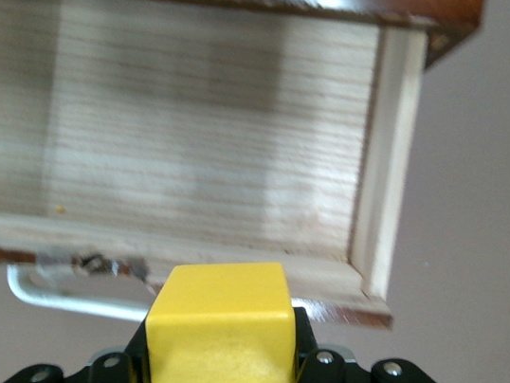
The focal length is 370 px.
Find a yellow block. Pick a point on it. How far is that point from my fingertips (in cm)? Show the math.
Where the fingertips would meet: pixel (227, 324), depth ≈ 16.4 cm
Yellow block: pixel (221, 322), depth ≈ 12.5 cm
Forward = object depth - fingertip depth = 12.5 - 16.4 = -3.9 cm
Right of the fingertips ≈ 0.0 cm
Down from the fingertips ≈ -1.5 cm
Distance = √(forward² + right² + down²) = √((-3.9)² + 0.0² + (-1.5)²) = 4.2 cm
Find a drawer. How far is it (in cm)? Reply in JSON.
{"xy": [172, 133], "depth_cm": 27.7}
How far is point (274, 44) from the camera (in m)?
0.273
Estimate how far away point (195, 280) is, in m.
0.155
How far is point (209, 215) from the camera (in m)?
0.278
